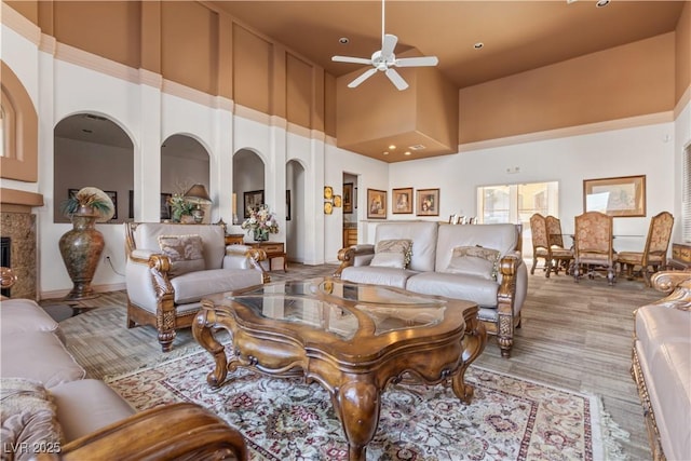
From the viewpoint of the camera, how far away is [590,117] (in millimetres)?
6582

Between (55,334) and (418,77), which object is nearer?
(55,334)

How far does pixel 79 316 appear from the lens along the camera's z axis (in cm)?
319

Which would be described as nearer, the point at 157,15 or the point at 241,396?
the point at 241,396

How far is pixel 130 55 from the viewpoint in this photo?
14.8 ft

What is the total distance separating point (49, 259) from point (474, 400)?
4.97 metres

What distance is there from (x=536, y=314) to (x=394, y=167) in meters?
6.59

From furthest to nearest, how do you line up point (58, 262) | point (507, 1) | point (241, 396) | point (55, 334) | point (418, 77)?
1. point (418, 77)
2. point (507, 1)
3. point (58, 262)
4. point (241, 396)
5. point (55, 334)

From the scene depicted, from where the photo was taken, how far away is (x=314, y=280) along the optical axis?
2590 millimetres

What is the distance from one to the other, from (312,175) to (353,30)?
290 cm

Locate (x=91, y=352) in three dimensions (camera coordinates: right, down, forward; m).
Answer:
(-1.88, 0.90, 2.33)

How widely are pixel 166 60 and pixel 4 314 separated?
4776 millimetres

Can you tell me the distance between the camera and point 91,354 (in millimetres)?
2297

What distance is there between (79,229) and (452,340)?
15.1ft

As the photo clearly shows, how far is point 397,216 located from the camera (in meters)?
9.25

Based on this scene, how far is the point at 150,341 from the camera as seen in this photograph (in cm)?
256

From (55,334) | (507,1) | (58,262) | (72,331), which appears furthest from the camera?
(507,1)

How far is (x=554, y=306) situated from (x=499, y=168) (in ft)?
15.5

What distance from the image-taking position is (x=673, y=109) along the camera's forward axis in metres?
5.82

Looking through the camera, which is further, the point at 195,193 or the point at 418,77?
the point at 418,77

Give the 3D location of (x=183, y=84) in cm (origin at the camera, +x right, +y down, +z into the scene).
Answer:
(-260, -233, 504)

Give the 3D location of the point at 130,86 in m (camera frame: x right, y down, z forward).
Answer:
(-3.08, -2.05, 4.50)

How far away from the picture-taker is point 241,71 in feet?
19.1
